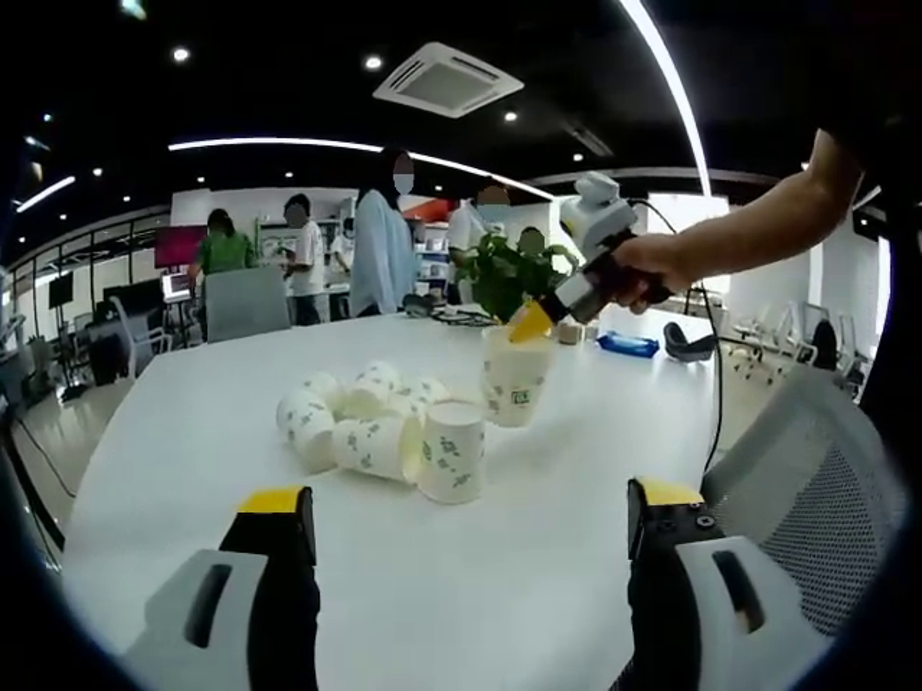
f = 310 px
Operator: Considering only the wide cup at (382, 446) and the ceiling air vent, is the ceiling air vent in the background or the foreground?
Robot: the background
Operator: To touch the wide cup at (382, 446), would the camera have to travel farther than the ceiling air vent is from it?
Robot: no
Operator: If the image is covered over from the bottom upward, is the wide cup at (382, 446) hidden before the ceiling air vent?
Robot: yes
